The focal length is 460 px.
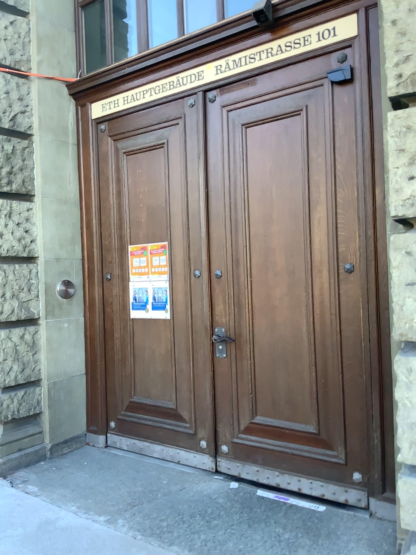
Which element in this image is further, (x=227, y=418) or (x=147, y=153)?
(x=147, y=153)

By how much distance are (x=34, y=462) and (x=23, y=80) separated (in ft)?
10.0

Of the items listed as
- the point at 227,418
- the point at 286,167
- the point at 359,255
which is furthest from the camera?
the point at 227,418

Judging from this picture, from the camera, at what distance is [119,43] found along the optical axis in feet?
12.7

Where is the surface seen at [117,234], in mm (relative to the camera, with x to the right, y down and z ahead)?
(-762, -315, 3883)

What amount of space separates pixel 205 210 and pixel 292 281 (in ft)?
2.79

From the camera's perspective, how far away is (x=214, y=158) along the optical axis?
3314mm

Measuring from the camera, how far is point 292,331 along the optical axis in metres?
3.00

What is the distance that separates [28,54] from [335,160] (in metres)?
2.66

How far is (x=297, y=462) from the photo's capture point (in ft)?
9.80

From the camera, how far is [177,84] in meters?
3.48

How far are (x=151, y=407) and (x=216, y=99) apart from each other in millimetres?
2404

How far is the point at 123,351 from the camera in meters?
3.86

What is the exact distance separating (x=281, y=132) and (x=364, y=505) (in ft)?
7.75

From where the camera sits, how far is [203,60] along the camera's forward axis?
3316 millimetres

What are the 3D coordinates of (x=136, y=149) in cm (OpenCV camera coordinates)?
(-58, -99, 375)

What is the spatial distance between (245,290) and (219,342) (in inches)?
17.1

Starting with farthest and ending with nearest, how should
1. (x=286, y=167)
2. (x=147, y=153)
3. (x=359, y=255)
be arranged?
(x=147, y=153)
(x=286, y=167)
(x=359, y=255)

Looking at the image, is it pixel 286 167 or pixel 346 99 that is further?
pixel 286 167

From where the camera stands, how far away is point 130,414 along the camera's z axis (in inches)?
148

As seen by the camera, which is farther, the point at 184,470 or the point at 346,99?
the point at 184,470

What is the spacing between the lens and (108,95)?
388 cm

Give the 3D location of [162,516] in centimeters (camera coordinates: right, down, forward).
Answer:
(-27, 148, 278)
